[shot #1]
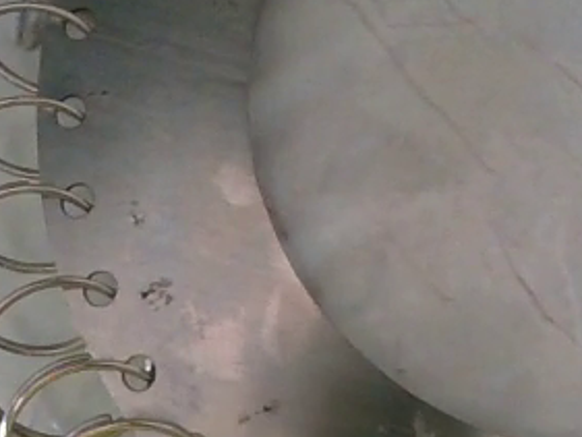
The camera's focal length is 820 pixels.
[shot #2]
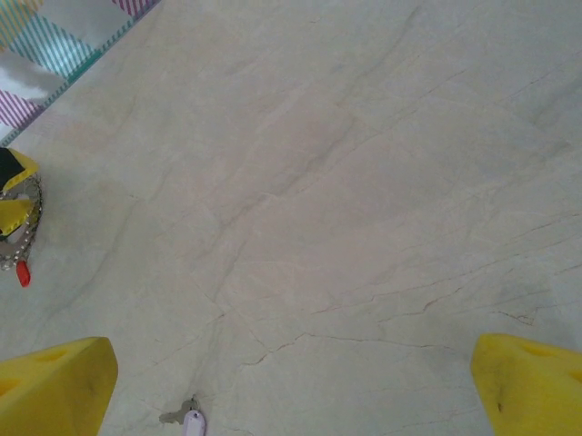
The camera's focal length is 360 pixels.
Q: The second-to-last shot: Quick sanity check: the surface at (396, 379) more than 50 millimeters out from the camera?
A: Yes.
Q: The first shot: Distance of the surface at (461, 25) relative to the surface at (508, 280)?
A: Close to 33 millimeters.
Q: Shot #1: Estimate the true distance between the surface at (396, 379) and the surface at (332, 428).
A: Just about 10 millimeters.
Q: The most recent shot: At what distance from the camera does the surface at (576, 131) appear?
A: Close to 206 millimeters.
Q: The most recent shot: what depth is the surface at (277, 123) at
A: 326 millimeters, roughly.
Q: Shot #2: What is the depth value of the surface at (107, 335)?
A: Depth: 396 millimeters.
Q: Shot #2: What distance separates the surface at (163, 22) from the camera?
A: Close to 460 millimeters.
